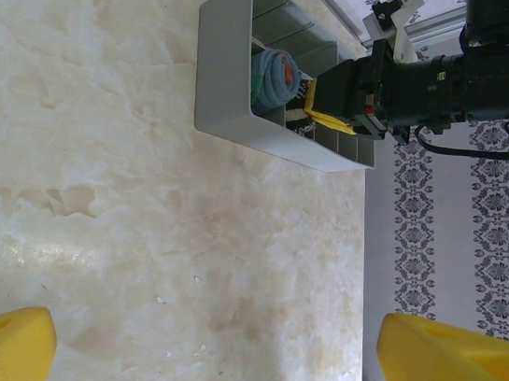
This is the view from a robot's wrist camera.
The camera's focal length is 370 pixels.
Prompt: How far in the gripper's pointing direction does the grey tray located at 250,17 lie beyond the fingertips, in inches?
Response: It's 13 inches.

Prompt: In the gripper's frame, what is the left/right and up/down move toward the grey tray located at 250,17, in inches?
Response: It's 1 inch to the right and 3 inches up.

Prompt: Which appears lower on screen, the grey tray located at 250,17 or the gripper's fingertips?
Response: In the image, the gripper's fingertips appear lower than the grey tray located at 250,17.

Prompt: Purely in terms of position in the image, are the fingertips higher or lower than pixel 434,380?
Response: In the image, the fingertips appear higher than pixel 434,380.

